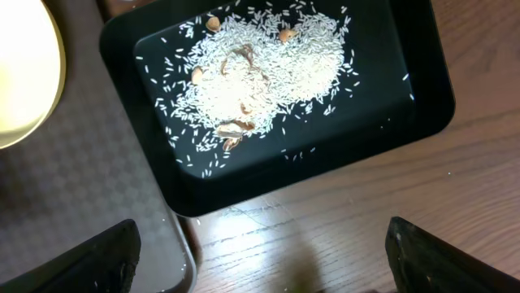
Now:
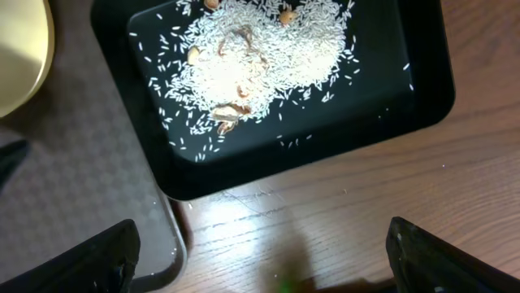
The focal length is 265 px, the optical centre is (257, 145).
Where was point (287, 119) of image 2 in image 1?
[290, 133]
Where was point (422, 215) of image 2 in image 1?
[430, 223]
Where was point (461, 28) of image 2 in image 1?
[458, 37]
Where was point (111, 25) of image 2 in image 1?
[119, 51]
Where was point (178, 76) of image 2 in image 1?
[183, 95]
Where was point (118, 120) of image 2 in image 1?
[126, 140]
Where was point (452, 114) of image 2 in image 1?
[454, 122]
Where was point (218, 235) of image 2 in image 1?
[226, 250]
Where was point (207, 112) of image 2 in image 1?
[212, 129]
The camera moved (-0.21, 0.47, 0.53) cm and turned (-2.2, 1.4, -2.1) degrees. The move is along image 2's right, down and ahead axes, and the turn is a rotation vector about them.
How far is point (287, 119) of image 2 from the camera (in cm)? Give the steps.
In image 1: (290, 133)
Lens distortion: small
Without the rotation = (290, 133) rotated by (2.2, -1.4, 2.1) degrees = (284, 124)
Parallax in y = 124 - 119 = 5 px, too small to triangulate
Depth ≈ 26.3 cm
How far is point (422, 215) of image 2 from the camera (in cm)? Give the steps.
In image 1: (430, 223)
Lens distortion: small
Without the rotation = (430, 223) rotated by (2.2, -1.4, 2.1) degrees = (416, 217)
Parallax in x = 416 - 422 = -6 px, too small to triangulate
Depth ≈ 29.0 cm
